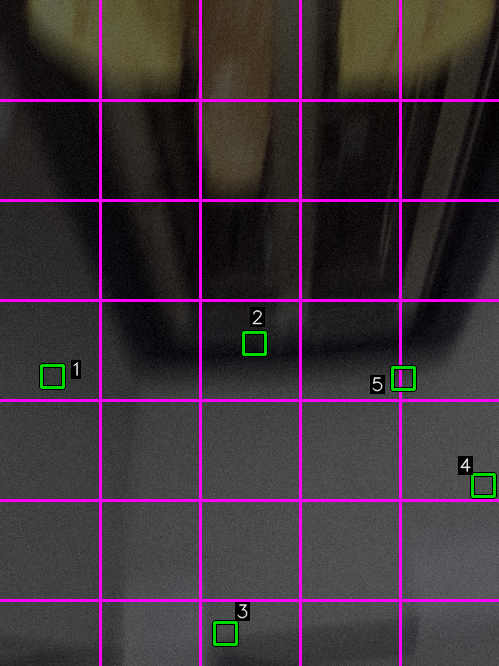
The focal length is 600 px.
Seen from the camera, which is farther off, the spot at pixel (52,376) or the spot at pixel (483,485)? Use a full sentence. When the spot at pixel (52,376) and the spot at pixel (483,485) are compared by camera distance, the farther is the spot at pixel (52,376).
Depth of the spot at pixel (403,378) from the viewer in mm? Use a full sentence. Measured from the camera, the spot at pixel (403,378) is 480 mm away.
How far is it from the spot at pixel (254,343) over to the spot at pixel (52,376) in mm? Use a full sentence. As the crow flies, the spot at pixel (254,343) to the spot at pixel (52,376) is 201 mm.
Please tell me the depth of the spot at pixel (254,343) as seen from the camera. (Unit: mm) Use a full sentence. The depth at the spot at pixel (254,343) is 404 mm.
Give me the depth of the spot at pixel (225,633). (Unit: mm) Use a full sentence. Looking through the camera, the spot at pixel (225,633) is about 438 mm away.
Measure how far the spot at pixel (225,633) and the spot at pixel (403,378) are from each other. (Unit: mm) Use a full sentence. A string stretched from the spot at pixel (225,633) to the spot at pixel (403,378) would measure 244 mm.
